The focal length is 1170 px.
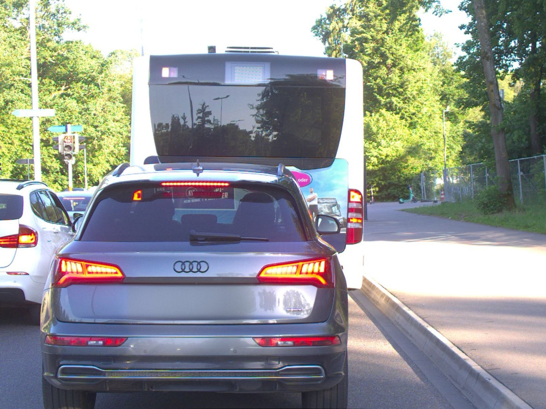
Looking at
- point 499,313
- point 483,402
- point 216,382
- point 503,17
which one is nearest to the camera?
point 216,382

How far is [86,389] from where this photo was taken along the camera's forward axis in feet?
21.5

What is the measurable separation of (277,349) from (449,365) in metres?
3.24

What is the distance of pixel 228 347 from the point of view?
21.4 feet

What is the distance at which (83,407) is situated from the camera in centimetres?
706

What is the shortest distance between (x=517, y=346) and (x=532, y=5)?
120ft

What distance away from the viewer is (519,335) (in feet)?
33.6

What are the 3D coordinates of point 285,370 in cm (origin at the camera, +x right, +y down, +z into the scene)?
(7, 93, 654)

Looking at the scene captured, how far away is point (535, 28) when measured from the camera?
4469 cm

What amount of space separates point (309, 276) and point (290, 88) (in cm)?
584

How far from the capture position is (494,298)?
13392 millimetres

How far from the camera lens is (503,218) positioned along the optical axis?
3425cm

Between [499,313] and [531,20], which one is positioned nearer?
[499,313]

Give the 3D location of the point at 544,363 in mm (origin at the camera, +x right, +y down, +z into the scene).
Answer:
(2022, 1179, 8732)

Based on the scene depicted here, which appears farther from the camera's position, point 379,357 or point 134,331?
point 379,357

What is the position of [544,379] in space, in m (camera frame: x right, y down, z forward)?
(1.85, 1.18, 7.97)

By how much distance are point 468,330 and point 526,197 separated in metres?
36.4

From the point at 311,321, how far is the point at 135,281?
1.01 metres

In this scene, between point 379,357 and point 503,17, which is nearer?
point 379,357

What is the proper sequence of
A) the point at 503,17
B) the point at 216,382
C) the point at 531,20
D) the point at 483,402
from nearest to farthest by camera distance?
the point at 216,382, the point at 483,402, the point at 531,20, the point at 503,17

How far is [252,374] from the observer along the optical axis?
6.49 metres

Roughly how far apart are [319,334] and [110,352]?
1180 mm

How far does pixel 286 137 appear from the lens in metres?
12.4
